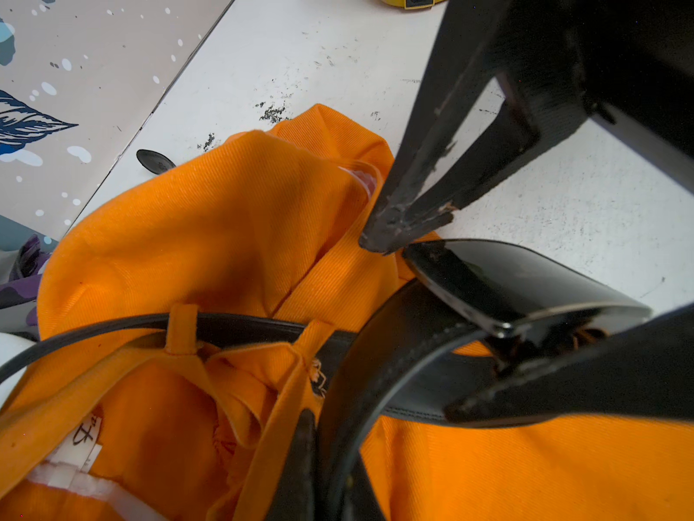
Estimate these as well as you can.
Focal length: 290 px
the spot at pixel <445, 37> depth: 7 cm.
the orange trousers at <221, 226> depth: 15 cm.
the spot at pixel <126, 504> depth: 13 cm.
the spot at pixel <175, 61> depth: 47 cm.
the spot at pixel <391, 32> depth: 36 cm.
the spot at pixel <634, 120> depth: 8 cm.
